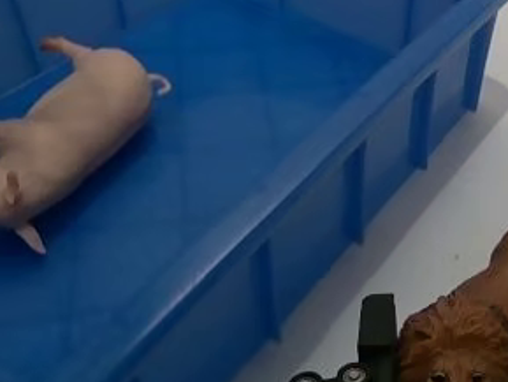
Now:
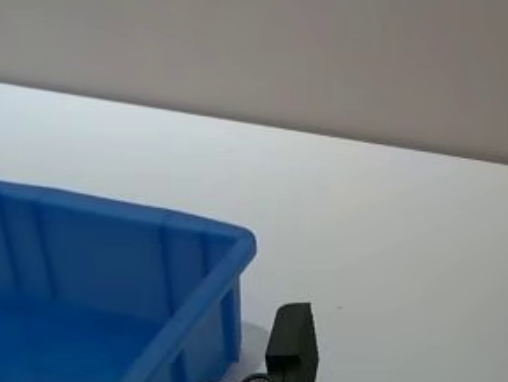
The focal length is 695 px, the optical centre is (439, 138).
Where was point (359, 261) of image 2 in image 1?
out of view
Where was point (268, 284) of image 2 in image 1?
out of view
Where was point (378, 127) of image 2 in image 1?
out of view
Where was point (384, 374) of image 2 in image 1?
out of view
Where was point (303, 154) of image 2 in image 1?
out of view
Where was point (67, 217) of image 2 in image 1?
out of view
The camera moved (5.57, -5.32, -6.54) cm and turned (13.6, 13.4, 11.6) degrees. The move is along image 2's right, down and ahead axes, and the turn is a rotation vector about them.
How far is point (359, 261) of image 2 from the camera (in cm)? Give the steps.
Match in image 1: out of view, so can't triangulate
Depth by eye ≈ 46.0 cm
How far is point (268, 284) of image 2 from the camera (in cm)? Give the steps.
Match in image 1: out of view, so can't triangulate
Depth by eye ≈ 43.4 cm
